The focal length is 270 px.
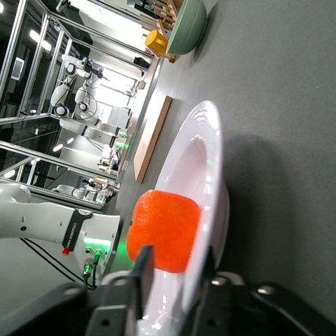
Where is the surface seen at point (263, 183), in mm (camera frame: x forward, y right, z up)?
(173, 62, -10)

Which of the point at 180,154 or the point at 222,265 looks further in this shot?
the point at 180,154

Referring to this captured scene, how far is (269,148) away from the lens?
0.180 meters

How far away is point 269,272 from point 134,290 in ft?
0.234

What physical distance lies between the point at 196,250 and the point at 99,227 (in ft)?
2.438

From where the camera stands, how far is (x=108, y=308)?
97 mm

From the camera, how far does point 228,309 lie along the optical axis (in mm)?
92

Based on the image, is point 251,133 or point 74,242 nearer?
point 251,133

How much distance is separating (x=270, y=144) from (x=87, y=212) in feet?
2.493

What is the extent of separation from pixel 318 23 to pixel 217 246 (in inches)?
6.22

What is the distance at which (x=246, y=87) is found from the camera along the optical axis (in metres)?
0.250

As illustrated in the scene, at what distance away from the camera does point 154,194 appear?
212 mm

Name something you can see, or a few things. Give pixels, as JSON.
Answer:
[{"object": "plate", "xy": [203, 155]}]

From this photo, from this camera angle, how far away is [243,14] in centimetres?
33.2

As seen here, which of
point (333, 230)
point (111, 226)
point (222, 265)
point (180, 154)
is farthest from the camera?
point (111, 226)

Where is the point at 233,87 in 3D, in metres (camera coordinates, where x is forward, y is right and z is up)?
(0.284, 0.070, 0.086)

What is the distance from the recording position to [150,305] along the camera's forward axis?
238mm

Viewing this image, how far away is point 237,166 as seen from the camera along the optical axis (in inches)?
8.48
